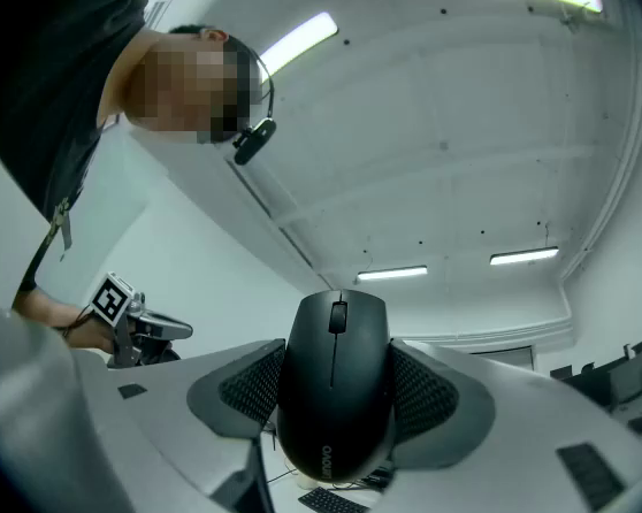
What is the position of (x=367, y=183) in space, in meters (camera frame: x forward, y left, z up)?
(2.174, -0.617, 0.986)

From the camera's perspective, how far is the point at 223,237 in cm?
232.6

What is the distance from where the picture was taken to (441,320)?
2.96 metres

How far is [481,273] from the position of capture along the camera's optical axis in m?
2.73

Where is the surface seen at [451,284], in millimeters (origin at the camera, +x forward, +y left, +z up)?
(3172, -2823, -632)

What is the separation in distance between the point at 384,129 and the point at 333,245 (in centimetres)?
223.9

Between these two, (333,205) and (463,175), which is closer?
(463,175)

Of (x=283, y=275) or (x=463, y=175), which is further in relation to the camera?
(x=283, y=275)

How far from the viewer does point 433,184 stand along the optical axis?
191.3 cm

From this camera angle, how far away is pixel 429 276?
10.818 feet

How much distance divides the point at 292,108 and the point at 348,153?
0.89 m

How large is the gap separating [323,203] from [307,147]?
81.7 centimetres

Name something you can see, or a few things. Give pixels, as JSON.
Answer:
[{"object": "black mouse", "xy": [336, 384]}]

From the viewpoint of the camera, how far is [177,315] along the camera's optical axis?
1.62 m

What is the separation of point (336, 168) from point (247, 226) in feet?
5.55

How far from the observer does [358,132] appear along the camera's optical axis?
1.75 meters

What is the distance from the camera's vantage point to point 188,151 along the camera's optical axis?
2.00 m

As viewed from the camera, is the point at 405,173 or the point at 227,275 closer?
the point at 405,173
